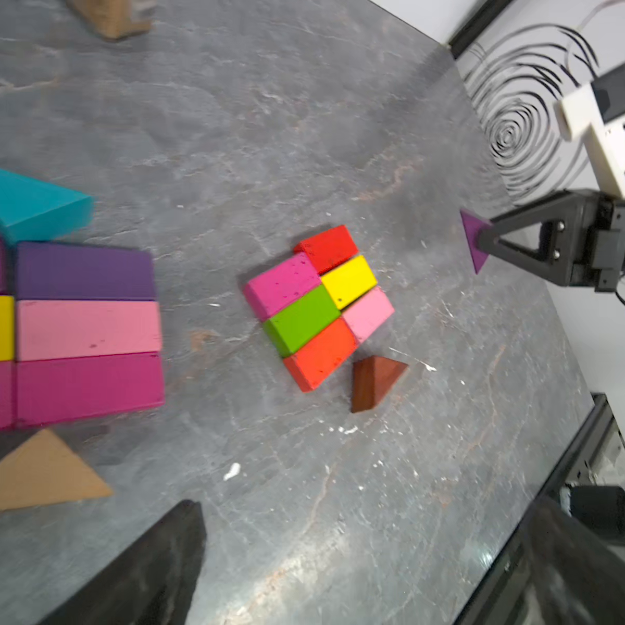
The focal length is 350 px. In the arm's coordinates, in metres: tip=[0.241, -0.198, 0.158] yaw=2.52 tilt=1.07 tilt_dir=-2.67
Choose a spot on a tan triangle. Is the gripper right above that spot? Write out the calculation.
Tan triangle: pixel (40, 476)
Where the gripper would land: (192, 499)
Error right in the picture ≈ -0.071 m
Error up in the picture ≈ 0.010 m
Picture right, in the arm's axes = (cos(yaw), sin(yaw)) = (cos(2.52), sin(2.52)) = (-0.813, 0.582)
Picture up, in the arm's axes = (-sin(yaw), cos(yaw)) = (-0.582, -0.813)
Move = error right × picture right + error up × picture up = -0.071 × (-0.813, 0.582) + 0.010 × (-0.582, -0.813) = (0.052, -0.049) m
New position = tip + move = (0.241, -0.198) + (0.052, -0.049) = (0.293, -0.247) m
Distance to move = √(0.052² + (-0.049)²) = 0.071 m
Lined up (within 0.02 m)? 0.071 ≥ 0.02, so no
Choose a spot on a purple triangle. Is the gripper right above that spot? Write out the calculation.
Purple triangle: pixel (475, 224)
Where the gripper would land: (192, 499)
Error right in the picture ≈ 0.167 m
Error up in the picture ≈ 0.201 m
Picture right, in the arm's axes = (cos(yaw), sin(yaw)) = (cos(2.52), sin(2.52)) = (-0.813, 0.582)
Picture up, in the arm's axes = (-sin(yaw), cos(yaw)) = (-0.582, -0.813)
Move = error right × picture right + error up × picture up = 0.167 × (-0.813, 0.582) + 0.201 × (-0.582, -0.813) = (-0.253, -0.066) m
New position = tip + move = (0.241, -0.198) + (-0.253, -0.066) = (-0.012, -0.264) m
Distance to move = √((-0.253)² + (-0.066)²) = 0.261 m
Lined up (within 0.02 m)? 0.261 ≥ 0.02, so no
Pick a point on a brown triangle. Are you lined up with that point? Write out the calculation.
Brown triangle: pixel (377, 372)
Where the gripper would land: (192, 499)
Error right in the picture ≈ 0.118 m
Error up in the picture ≈ 0.084 m
Picture right, in the arm's axes = (cos(yaw), sin(yaw)) = (cos(2.52), sin(2.52)) = (-0.813, 0.582)
Picture up, in the arm's axes = (-sin(yaw), cos(yaw)) = (-0.582, -0.813)
Move = error right × picture right + error up × picture up = 0.118 × (-0.813, 0.582) + 0.084 × (-0.582, -0.813) = (-0.145, 0.000) m
New position = tip + move = (0.241, -0.198) + (-0.145, 0.000) = (0.096, -0.198) m
Distance to move = √((-0.145)² + 0.000²) = 0.145 m
Lined up (within 0.02 m)? 0.145 ≥ 0.02, so no
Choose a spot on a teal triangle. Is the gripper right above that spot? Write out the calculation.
Teal triangle: pixel (23, 207)
Where the gripper would land: (192, 499)
Error right in the picture ≈ -0.110 m
Error up in the picture ≈ 0.122 m
Picture right, in the arm's axes = (cos(yaw), sin(yaw)) = (cos(2.52), sin(2.52)) = (-0.813, 0.582)
Picture up, in the arm's axes = (-sin(yaw), cos(yaw)) = (-0.582, -0.813)
Move = error right × picture right + error up × picture up = -0.110 × (-0.813, 0.582) + 0.122 × (-0.582, -0.813) = (0.018, -0.163) m
New position = tip + move = (0.241, -0.198) + (0.018, -0.163) = (0.259, -0.361) m
Distance to move = √(0.018² + (-0.163)²) = 0.164 m
Lined up (within 0.02 m)? 0.164 ≥ 0.02, so no
